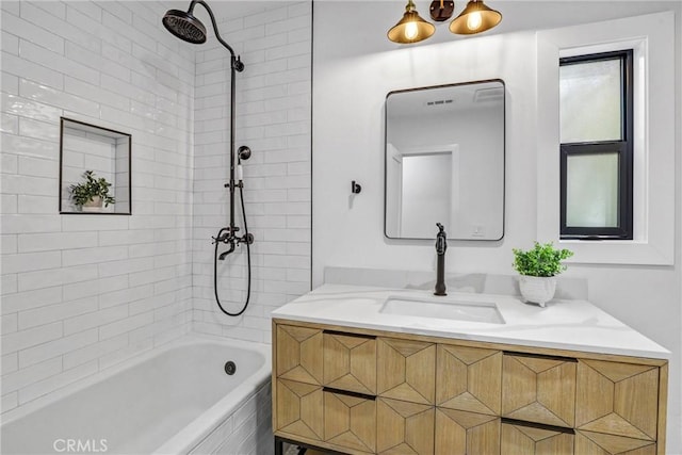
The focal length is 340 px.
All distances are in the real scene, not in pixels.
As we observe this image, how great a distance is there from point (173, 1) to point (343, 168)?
59.5 inches

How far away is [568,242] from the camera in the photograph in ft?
5.38

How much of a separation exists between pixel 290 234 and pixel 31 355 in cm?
134

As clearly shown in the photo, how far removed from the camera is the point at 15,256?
56.7 inches

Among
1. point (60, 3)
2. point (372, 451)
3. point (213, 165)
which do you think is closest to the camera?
point (372, 451)

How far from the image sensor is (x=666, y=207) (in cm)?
151

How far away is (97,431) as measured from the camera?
1.69 m

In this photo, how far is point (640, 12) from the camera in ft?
5.12

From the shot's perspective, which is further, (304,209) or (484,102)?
(304,209)

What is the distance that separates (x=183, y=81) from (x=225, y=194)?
2.71 feet

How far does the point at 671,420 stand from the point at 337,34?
2.57 metres

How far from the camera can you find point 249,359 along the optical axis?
7.00 ft

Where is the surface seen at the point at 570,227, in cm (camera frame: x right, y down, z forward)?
(117, 0, 173)

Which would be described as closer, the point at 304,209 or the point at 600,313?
the point at 600,313

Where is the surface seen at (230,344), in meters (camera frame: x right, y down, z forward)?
(-0.72, 0.77, 2.22)

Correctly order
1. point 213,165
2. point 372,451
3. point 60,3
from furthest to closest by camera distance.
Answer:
point 213,165, point 60,3, point 372,451

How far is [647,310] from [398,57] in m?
1.77

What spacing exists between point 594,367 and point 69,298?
2.22 m

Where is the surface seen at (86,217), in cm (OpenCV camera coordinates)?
(-130, -5, 173)

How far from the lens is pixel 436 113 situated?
183 centimetres

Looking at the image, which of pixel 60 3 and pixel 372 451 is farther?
pixel 60 3

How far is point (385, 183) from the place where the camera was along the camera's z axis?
1915 millimetres

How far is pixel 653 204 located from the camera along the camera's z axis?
153 centimetres
